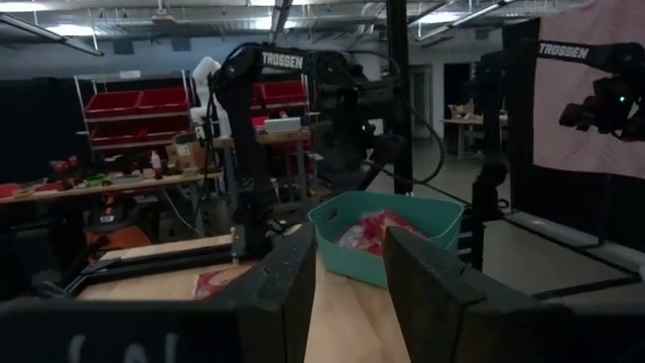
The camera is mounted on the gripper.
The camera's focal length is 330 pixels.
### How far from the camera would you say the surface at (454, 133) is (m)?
About 4.947 meters.

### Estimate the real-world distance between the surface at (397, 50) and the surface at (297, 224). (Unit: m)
About 0.507 meters.

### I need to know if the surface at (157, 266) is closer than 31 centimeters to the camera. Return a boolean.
False

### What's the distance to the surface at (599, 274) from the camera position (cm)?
About 202.5 centimeters.

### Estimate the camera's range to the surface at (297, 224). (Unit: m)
About 0.910 meters.

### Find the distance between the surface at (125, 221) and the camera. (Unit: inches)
About 100.2 inches.

